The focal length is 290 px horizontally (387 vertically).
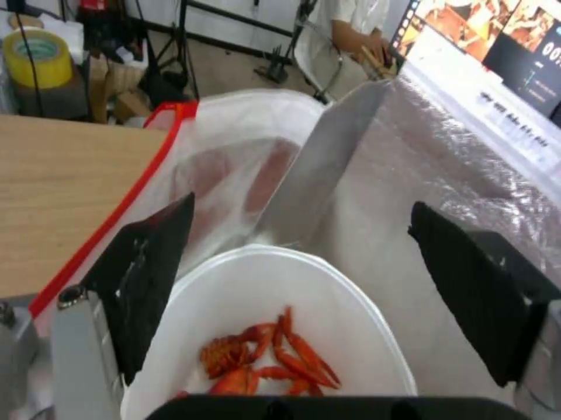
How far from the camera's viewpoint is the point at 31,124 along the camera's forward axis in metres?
0.458

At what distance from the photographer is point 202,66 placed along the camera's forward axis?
2413 millimetres

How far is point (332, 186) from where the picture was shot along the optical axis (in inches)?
11.32

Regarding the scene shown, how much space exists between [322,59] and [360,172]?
1.771m

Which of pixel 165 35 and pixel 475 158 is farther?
pixel 165 35

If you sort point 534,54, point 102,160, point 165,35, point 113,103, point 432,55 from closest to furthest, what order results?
point 432,55
point 102,160
point 534,54
point 113,103
point 165,35

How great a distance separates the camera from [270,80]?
9.062 ft

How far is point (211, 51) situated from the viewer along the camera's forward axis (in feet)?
8.648

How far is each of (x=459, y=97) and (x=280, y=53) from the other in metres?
2.998

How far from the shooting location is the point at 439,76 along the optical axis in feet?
0.734

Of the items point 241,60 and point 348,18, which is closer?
point 348,18

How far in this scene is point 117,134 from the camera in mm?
522

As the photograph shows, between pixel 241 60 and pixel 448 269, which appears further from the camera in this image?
pixel 241 60

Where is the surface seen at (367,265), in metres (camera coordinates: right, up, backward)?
(0.085, -0.042, -0.286)

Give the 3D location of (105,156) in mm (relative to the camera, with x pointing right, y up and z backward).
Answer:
(-301, 68, -480)

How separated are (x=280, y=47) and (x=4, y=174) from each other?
2.879 metres

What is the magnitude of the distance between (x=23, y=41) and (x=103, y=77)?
0.724 m

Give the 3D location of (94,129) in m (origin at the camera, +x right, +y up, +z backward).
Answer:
(-0.336, 0.107, -0.505)

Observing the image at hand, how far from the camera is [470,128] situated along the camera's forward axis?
0.733ft

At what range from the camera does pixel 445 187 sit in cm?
23.9

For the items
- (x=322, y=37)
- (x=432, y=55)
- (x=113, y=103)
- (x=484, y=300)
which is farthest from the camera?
(x=322, y=37)

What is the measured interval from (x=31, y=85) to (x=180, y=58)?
148.7 cm

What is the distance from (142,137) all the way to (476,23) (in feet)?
4.008
